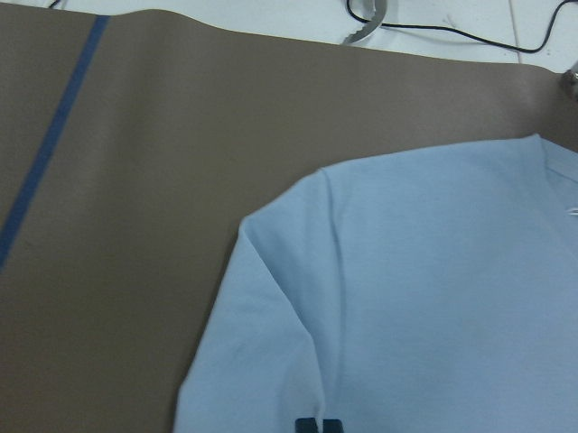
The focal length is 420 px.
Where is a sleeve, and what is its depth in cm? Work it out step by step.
Pixel: (264, 370)
Edges: (220, 291), (338, 334)
Span in pixels = √((338 - 220)² + (334 - 291)²) = 126 px
Actual span ≈ 7.0 cm
Depth = focal length · actual span / span in pixels = 420 · 7.0 / 126 = 23.3 cm
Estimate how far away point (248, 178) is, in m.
0.276
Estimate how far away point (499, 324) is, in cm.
25.0
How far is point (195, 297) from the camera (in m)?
0.243
